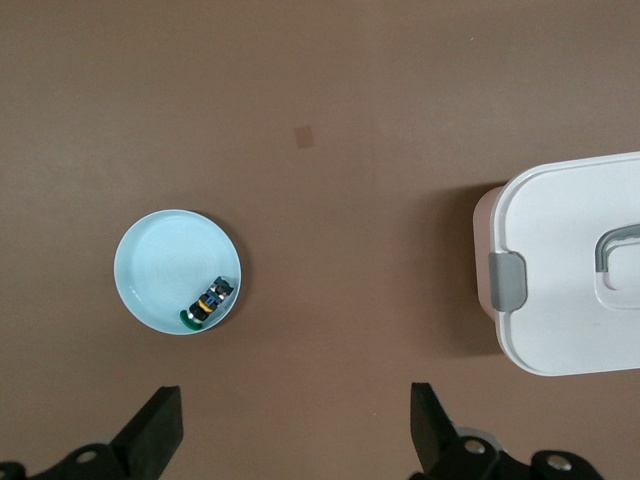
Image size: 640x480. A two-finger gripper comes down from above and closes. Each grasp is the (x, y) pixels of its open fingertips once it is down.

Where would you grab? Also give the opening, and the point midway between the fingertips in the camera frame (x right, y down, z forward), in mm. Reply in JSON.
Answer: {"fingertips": [[191, 294], [213, 331]], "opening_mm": 65, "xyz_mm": [-180, 102, 577]}

